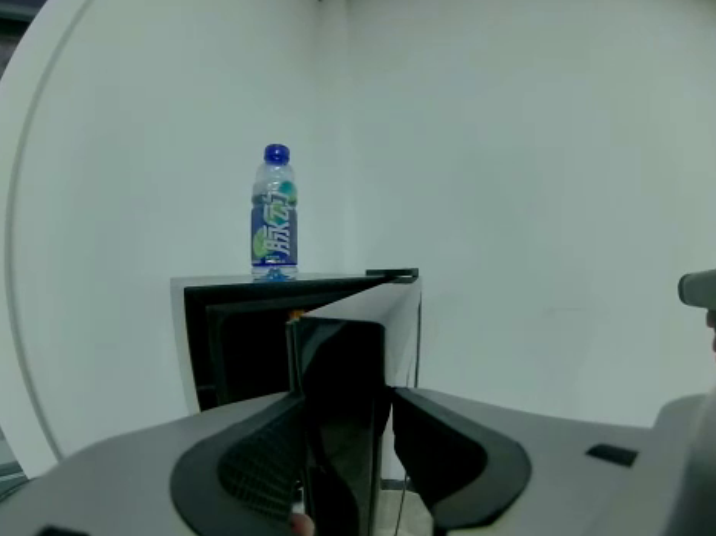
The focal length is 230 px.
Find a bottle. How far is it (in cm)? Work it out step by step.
Pixel: (275, 213)
Endpoints: (250, 211), (296, 211)
Span in the image = 296 - 250 = 46 px
Physical span: about 6.8 cm
Distance from the camera = focal length * physical span / span in the image = 230 * 6.8 / 46 = 34.0 cm
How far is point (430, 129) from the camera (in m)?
0.742
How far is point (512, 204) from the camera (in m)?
0.624
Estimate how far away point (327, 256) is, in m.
0.909
